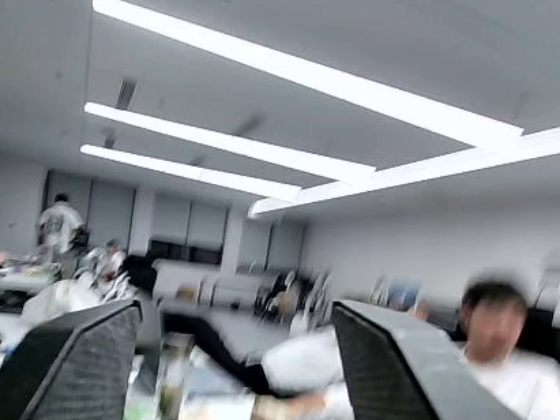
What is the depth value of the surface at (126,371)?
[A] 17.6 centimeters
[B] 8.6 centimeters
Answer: B
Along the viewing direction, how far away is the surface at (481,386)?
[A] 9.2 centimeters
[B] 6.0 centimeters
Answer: B
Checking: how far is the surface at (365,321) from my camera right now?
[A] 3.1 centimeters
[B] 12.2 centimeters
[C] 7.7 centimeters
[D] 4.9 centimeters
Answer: C
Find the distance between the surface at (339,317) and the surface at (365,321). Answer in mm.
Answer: 14 millimeters
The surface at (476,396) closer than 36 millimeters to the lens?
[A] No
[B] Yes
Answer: A
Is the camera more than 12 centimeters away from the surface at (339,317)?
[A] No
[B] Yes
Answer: A
